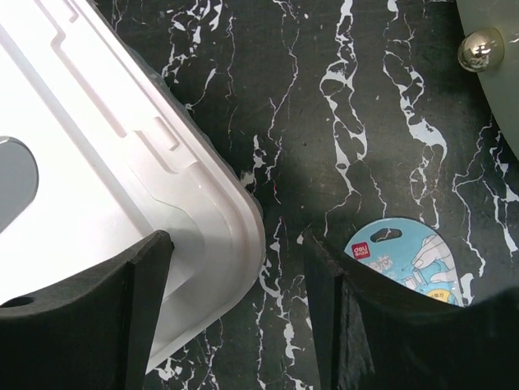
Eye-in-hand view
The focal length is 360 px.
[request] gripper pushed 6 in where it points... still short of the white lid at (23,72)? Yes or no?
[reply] No.
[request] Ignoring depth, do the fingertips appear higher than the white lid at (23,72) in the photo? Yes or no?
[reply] No.
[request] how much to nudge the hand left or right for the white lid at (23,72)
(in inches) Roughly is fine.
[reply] 4 left
